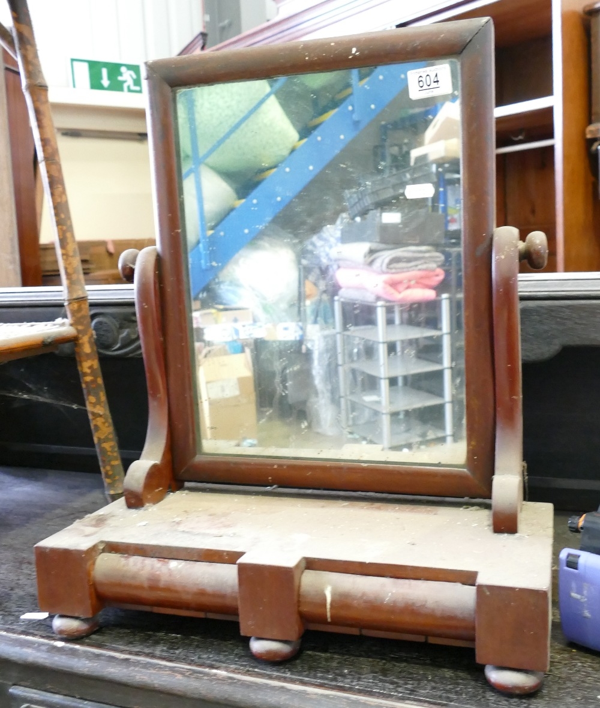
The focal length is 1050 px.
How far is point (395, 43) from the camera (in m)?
1.06
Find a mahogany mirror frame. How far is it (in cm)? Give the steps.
Location: (473, 263)
Endpoints: (320, 486), (345, 39)
Size in the image = sqrt((345 - 320)**2 + (486 - 39)**2) = 448 px
True size ~ 46.5 cm
Depth = focal length * true size / size in the image = 1050 * 46.5 / 448 = 109.0 cm
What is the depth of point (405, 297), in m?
1.11
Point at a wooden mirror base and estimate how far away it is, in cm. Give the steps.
Location: (312, 570)
Endpoints: (35, 553), (549, 585)
Size in the image = sqrt((549 - 35)**2 + (585 - 553)**2) = 515 px
True size ~ 48.5 cm
Depth = focal length * true size / size in the image = 1050 * 48.5 / 515 = 98.9 cm
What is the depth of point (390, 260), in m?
1.11
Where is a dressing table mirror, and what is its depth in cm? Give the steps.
Location: (329, 362)
Endpoints: (318, 629), (338, 39)
Size in the image = sqrt((338 - 318)**2 + (629 - 39)**2) = 590 px
True size ~ 62.1 cm
Depth = focal length * true size / size in the image = 1050 * 62.1 / 590 = 110.5 cm
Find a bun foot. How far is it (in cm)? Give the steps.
Location: (513, 680)
Endpoints: (485, 675), (541, 684)
Size in the image = sqrt((541 - 485)**2 + (684 - 675)**2) = 57 px
True size ~ 4.9 cm
Depth = focal length * true size / size in the image = 1050 * 4.9 / 57 = 90.3 cm
